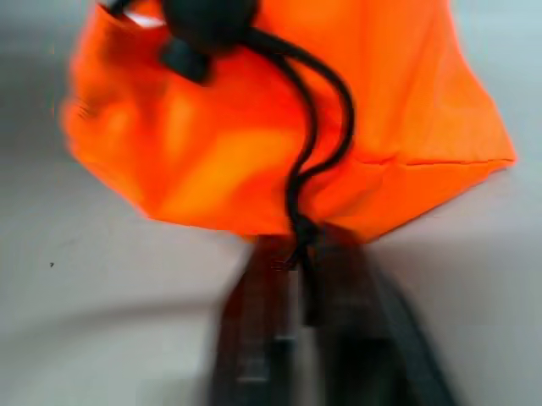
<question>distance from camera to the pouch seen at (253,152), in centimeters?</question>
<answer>8.4cm.</answer>
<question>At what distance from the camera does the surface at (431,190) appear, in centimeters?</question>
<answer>10.7cm.</answer>
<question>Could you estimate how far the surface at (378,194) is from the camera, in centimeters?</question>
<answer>9.9cm.</answer>
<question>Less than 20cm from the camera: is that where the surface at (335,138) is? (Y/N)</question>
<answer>Y.</answer>
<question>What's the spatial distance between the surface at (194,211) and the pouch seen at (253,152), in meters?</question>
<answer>0.022m.</answer>
